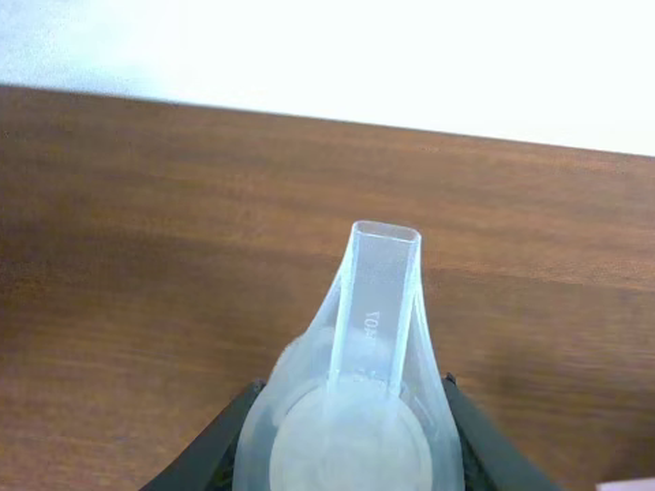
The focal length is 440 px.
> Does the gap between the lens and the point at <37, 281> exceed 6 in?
yep
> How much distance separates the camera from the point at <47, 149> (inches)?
approx. 16.1 in
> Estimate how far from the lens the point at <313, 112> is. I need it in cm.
approx. 42.2 cm
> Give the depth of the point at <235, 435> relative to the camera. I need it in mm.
approx. 70 mm
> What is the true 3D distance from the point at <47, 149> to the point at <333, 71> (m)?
approx. 0.264 m
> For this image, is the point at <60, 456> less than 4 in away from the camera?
nope
